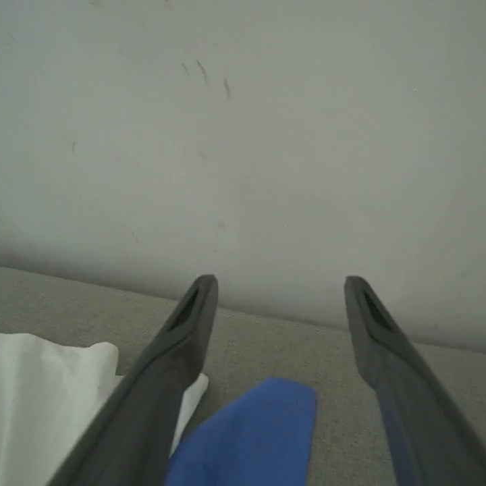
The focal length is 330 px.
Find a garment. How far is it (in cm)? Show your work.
Position in the image: (245, 449)
Opposite edges: (192, 432), (311, 432)
Size in pixels = 311 - 192 = 119 px
Physical size ≈ 8.6 cm
Distance = focal length * physical size / size in pixels = 330 * 8.6 / 119 = 23.8 cm
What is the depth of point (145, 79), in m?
0.250
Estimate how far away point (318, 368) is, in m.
0.289
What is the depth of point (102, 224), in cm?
39.1
